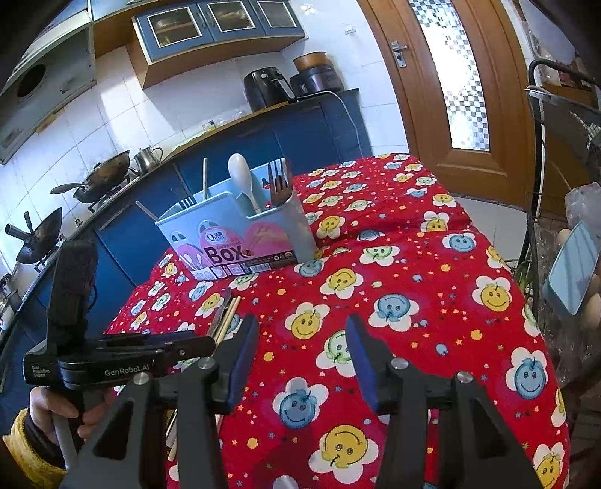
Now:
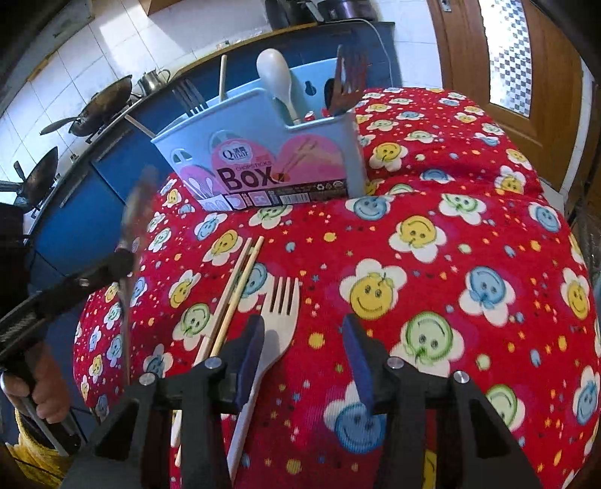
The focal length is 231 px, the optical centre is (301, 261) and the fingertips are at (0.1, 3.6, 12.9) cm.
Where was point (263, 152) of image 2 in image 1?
[234, 235]
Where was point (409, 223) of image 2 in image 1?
[337, 275]
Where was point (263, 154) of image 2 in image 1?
[234, 236]
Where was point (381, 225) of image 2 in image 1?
[316, 279]
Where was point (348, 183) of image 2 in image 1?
[295, 253]
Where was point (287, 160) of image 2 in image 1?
[251, 240]
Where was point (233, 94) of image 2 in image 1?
[212, 192]
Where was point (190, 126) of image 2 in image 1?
[183, 216]
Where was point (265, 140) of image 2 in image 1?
[235, 227]
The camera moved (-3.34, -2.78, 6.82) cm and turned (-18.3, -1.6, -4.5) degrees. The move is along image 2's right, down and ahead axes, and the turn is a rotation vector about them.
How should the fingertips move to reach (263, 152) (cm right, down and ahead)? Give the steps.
In image 1: (234, 235)
Lens distortion: small
With the camera's turn undone = (234, 235) rotated by (18.3, 1.6, 4.5) degrees = (240, 150)
Disparity in x = 240 - 263 = -23 px
Pixels from centre = 240 - 301 = -61 px
Depth = (focal length * move right - pixels from centre * move ahead) / disparity = (231 * (-3.34) - (-61) * 6.82) / (-23) = (-771.54 - (-416.02)) / (-23) = -355.52 / (-23) = 15.5 cm
Right of the camera: about -2.8 cm
Down from the camera: about -8.0 cm
From the fingertips = (right, down, depth) - fingertips = (-2.8, -8.0, 15.5) - (0.1, 3.6, 12.9) = (-2.9, -11.6, 2.6) cm
Would the fingertips close on that exact spot? no
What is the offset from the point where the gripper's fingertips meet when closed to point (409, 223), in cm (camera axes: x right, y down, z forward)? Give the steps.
In image 1: (337, 275)
Lens distortion: too large to triangulate
Depth by eye: about 14.7 cm
Right of the camera: about 7.6 cm
Down from the camera: about -2.6 cm
From the fingertips = (right, down, depth) - fingertips = (7.6, -2.6, 14.7) - (0.1, 3.6, 12.9) = (7.5, -6.2, 1.8) cm
Would the fingertips close on that exact spot? no
